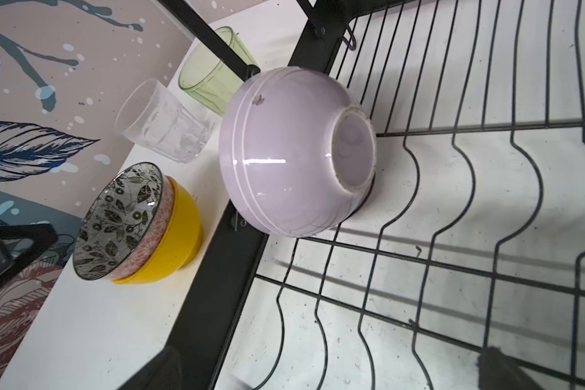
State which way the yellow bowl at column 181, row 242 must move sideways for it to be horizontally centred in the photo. right
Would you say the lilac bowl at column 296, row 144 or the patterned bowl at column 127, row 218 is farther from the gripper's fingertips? patterned bowl
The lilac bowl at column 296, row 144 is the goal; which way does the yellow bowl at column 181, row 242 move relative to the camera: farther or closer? closer
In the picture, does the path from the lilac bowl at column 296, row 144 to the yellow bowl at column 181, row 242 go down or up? down
